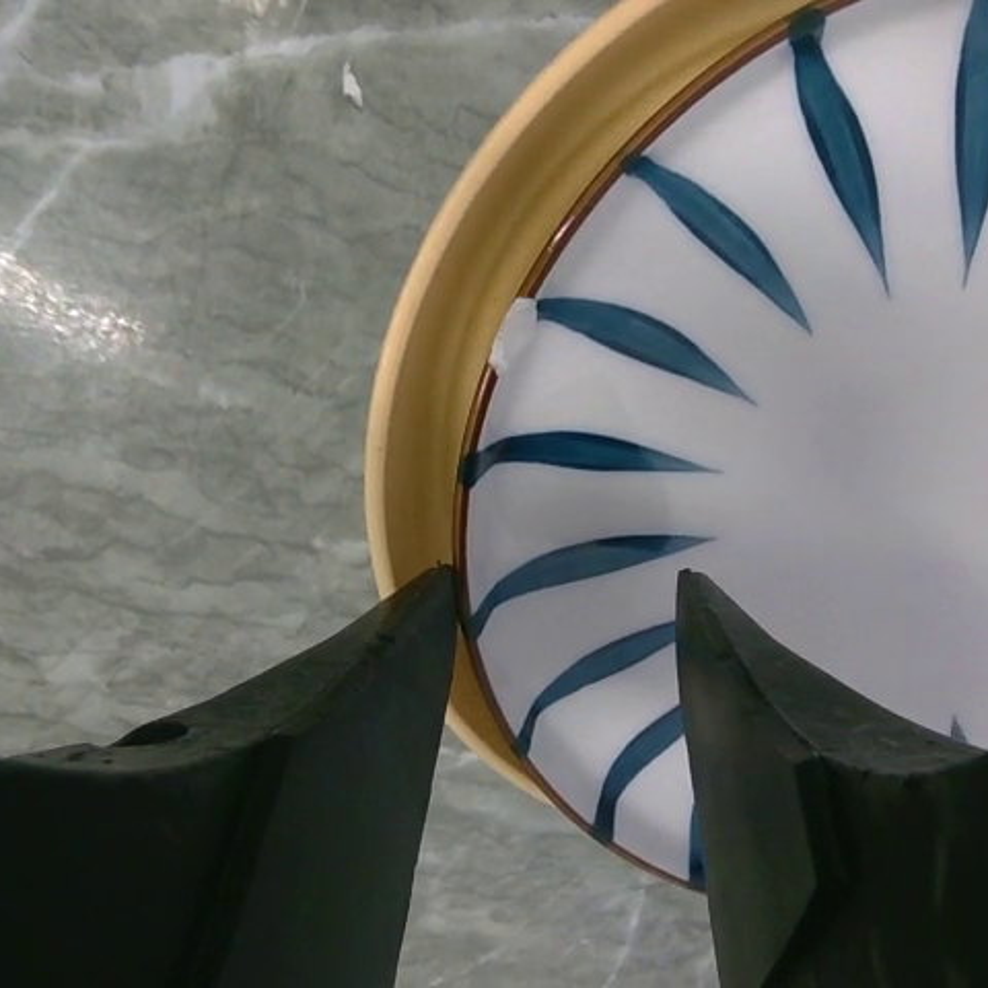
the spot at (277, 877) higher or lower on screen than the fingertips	lower
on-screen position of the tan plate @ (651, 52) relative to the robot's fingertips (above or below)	above
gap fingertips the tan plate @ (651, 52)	0.09 meters
